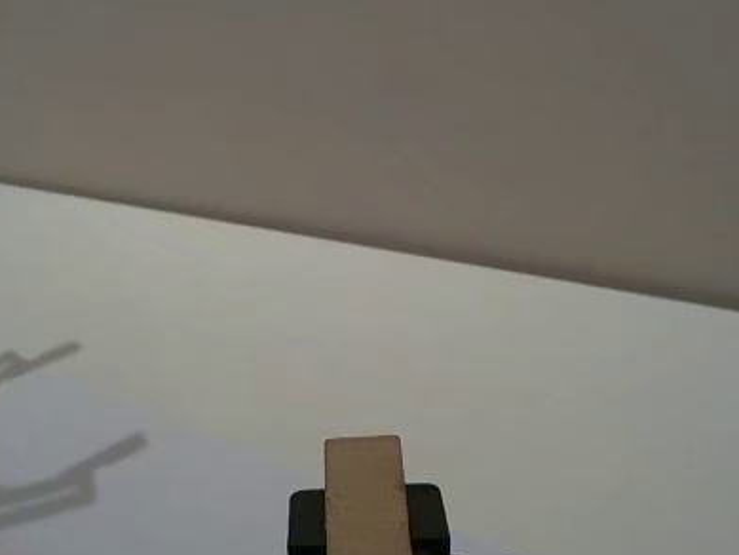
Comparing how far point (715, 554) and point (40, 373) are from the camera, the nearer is point (715, 554).
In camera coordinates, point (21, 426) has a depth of 13.0 in.
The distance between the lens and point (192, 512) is 11.2 in.
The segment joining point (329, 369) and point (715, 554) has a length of 6.9 in.
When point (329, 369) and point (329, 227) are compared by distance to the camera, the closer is point (329, 369).
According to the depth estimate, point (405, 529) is 5.8 in from the camera.
